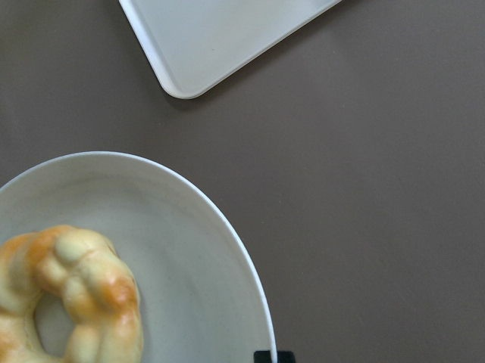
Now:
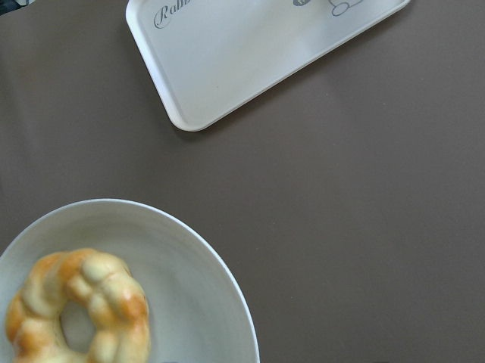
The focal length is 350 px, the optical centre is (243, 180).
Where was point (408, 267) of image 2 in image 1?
[427, 233]
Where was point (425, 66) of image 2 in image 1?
[440, 16]
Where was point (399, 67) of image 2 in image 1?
[412, 19]
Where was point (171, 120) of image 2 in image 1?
[163, 88]
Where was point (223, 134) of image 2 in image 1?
[221, 100]
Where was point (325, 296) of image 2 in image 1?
[338, 269]
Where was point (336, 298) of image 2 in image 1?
[350, 270]
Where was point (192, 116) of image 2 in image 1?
[186, 83]
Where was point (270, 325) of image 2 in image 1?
[279, 302]
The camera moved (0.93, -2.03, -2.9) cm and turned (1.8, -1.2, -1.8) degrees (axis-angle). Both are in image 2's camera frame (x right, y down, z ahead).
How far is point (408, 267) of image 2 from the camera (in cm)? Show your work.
Same point in image 1: (427, 233)
Lens distortion: small
With the camera's turn undone = (427, 233) rotated by (-1.8, 1.2, 1.8) degrees = (436, 251)
Disparity in x = 436 - 408 = 28 px
Pixels from centre = 436 - 243 = 193 px
Depth = (focal length * move right - pixels from centre * move ahead) / disparity = (350 * 0.93 - 193 * (-2.9)) / 28 = (325.5 - (-559.7)) / 28 = 885.2 / 28 = 31.6 cm
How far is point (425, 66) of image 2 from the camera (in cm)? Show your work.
Same point in image 1: (440, 16)
Lens distortion: small
With the camera's turn undone = (440, 16) rotated by (-1.8, 1.2, 1.8) degrees = (452, 34)
Disparity in y = 34 - 66 = -32 px
Pixels from centre = 34 - 180 = -146 px
Depth = (focal length * move down - pixels from centre * move ahead) / disparity = (350 * (-2.03) - (-146) * (-2.9)) / (-32) = (-710.5 - 423.4) / (-32) = -1133.9 / (-32) = 35.4 cm
